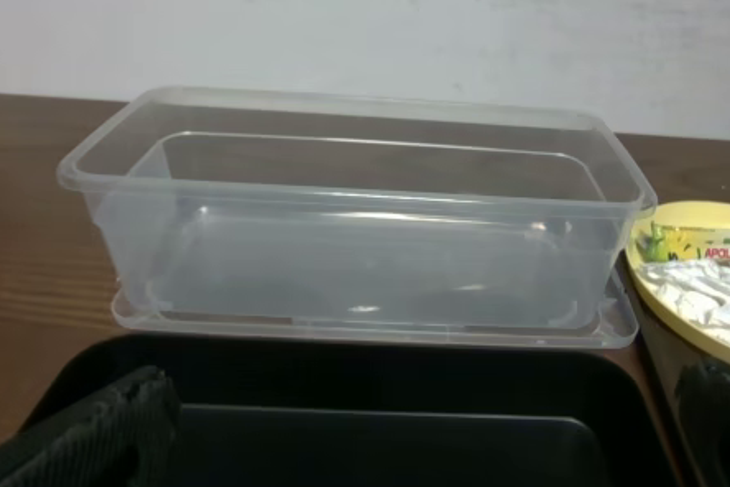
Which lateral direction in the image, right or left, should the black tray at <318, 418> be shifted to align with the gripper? right
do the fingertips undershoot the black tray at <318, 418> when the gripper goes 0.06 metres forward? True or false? true
